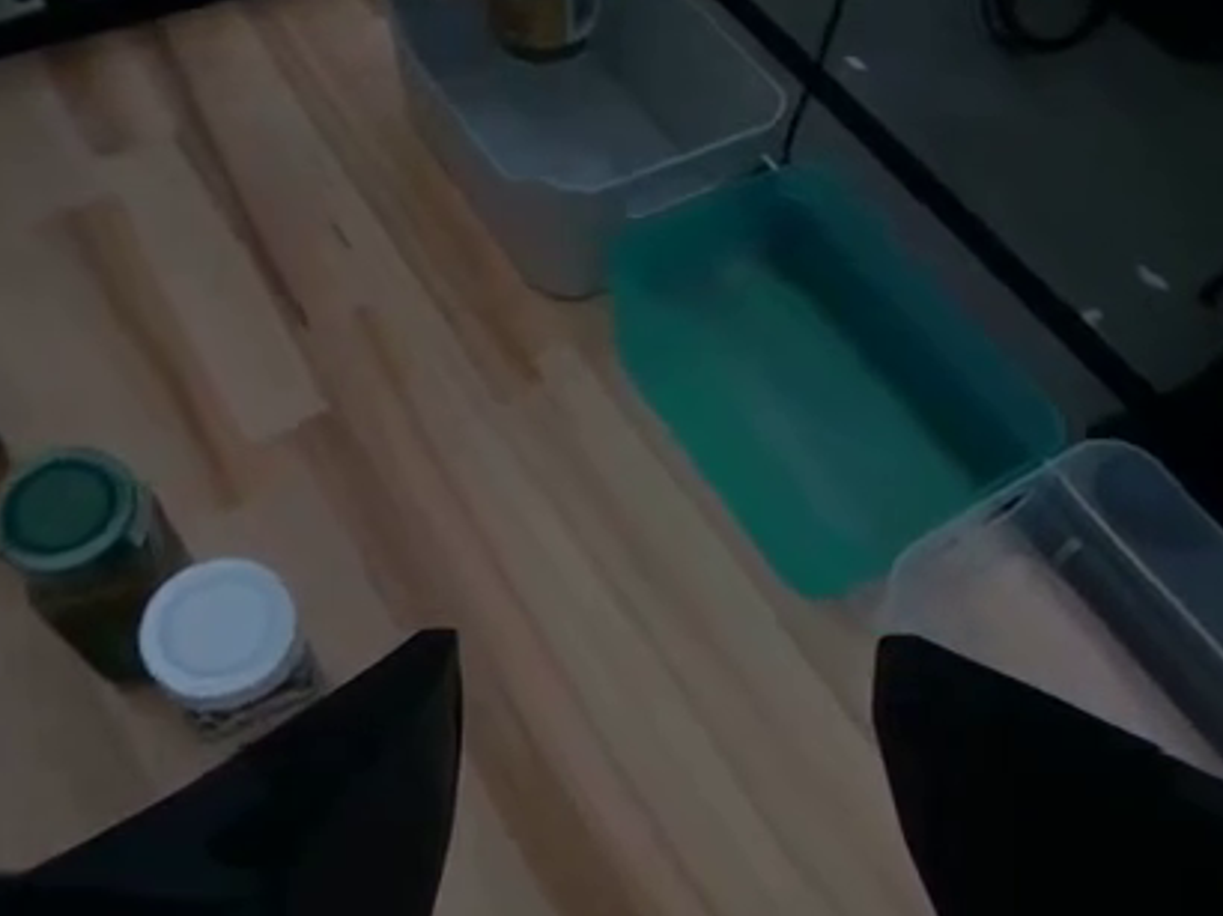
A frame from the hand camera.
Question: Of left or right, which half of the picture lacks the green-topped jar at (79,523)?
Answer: right

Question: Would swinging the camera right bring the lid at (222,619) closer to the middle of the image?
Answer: no

